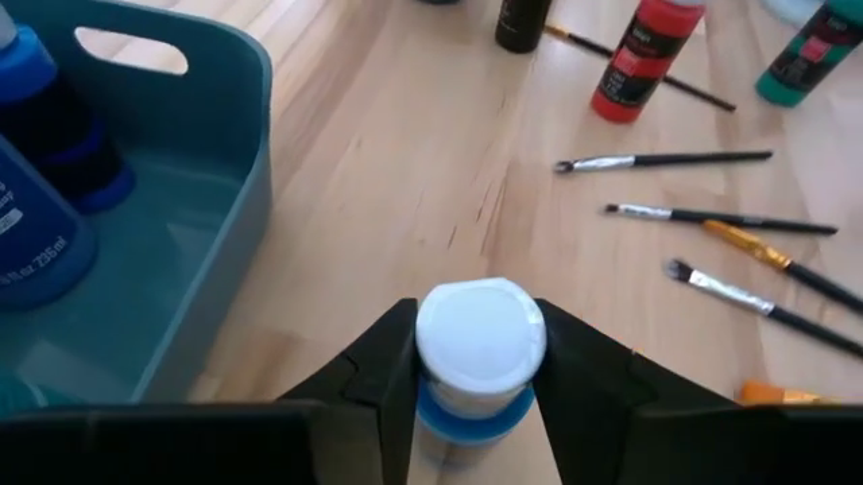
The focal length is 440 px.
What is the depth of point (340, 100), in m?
0.271
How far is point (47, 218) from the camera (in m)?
0.164
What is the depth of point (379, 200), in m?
0.232
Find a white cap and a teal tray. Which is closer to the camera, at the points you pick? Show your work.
White cap: pixel (480, 324), depth ~ 8.8 cm
Teal tray: pixel (112, 345), depth ~ 17.4 cm
Depths: 8.8 < 17.4
Closer: white cap
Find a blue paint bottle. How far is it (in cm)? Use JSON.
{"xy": [46, 235], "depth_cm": 16.5}
